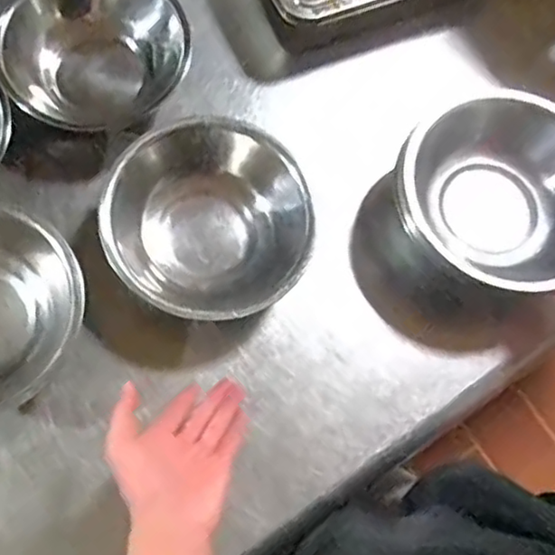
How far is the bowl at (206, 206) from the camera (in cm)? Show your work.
Opposite edges: (98, 218), (314, 218)
Real size ≈ 20.1 cm
Apparent size = 314 − 98 = 216 px
Focal length ≈ 650 px
Depth = focal length × real size / apparent size = 650 × 20.1 / 216 = 60.5 cm
